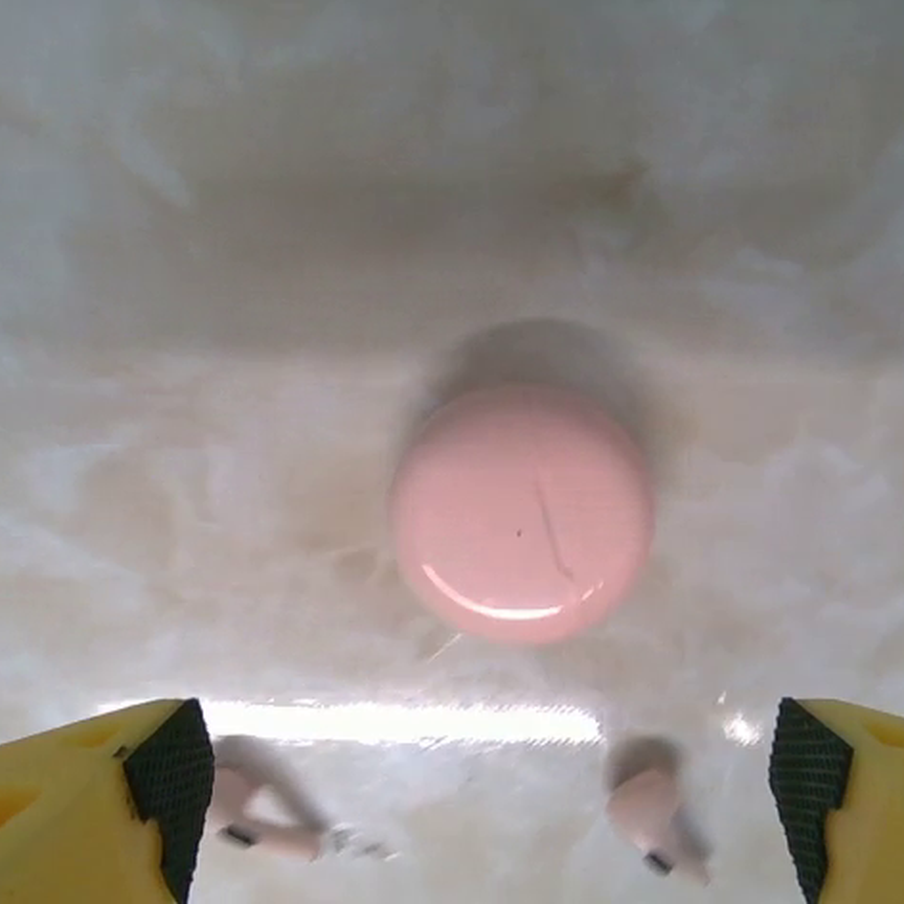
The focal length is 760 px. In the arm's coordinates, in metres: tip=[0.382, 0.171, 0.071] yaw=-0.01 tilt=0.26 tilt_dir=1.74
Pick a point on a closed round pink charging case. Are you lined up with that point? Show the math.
Closed round pink charging case: pixel (525, 512)
Spot straight below the gripper: (502, 600)
Error right in the image ≈ 0.004 m
Error up in the image ≈ 0.016 m
Image right, in the arm's axes = (cos(yaw), sin(yaw)) = (cos(-0.01), sin(-0.01)) = (1.000, -0.010)
Image up, in the arm's axes = (-sin(yaw), cos(yaw)) = (0.010, 1.000)
Move = error right * image right + error up * image up = 0.004 * (1.000, -0.010) + 0.016 * (0.010, 1.000) = (0.004, 0.016) m
New position = tip + move = (0.382, 0.171) + (0.004, 0.016) = (0.386, 0.187) m
Distance to move = sqrt(0.004^2 + 0.016^2) = 0.016 m
Lined up (within 0.02 m)? 0.016 < 0.02, so yes
